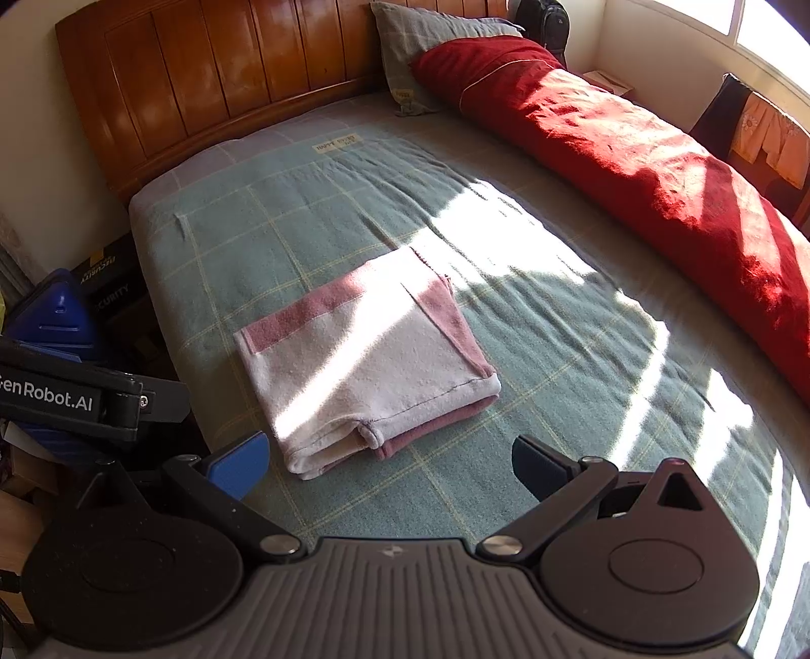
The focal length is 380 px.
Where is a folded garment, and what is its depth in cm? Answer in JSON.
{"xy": [365, 366], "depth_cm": 41.7}
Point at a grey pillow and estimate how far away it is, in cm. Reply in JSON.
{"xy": [402, 42], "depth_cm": 82.2}
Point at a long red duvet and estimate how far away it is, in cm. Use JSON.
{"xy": [633, 152], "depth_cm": 59.3}
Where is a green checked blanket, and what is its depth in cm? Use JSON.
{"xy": [531, 325], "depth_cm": 50.5}
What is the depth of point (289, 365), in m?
0.427
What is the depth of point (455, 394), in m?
0.389
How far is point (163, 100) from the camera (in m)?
0.656
